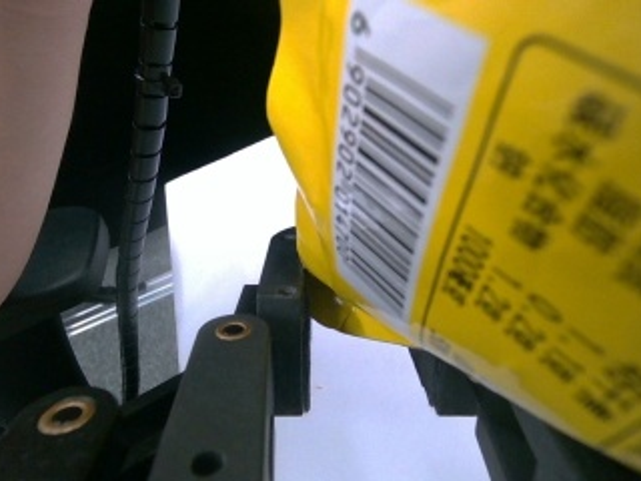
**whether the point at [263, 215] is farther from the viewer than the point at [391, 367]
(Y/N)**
Y

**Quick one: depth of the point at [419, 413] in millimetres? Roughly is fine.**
200 millimeters

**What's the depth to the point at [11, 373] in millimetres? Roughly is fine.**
279 millimeters

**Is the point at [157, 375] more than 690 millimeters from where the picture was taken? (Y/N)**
Y

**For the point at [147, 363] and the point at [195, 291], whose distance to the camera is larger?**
The point at [147, 363]

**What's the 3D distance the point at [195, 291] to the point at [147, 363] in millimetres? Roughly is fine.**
894 millimeters

